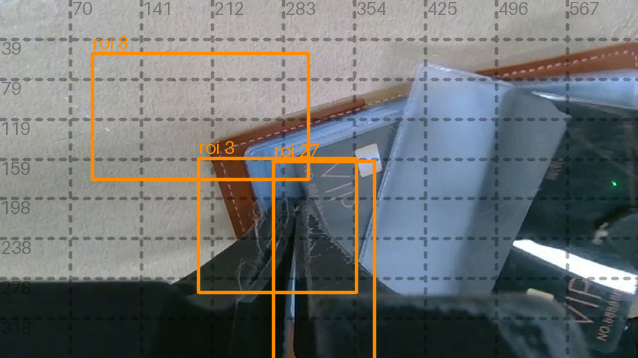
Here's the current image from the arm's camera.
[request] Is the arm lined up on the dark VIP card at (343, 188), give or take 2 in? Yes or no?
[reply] Yes
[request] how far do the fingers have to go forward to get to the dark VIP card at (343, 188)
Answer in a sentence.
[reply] The remaining forward travel before the fingers are even with the dark VIP card at (343, 188) is 0.4 in.
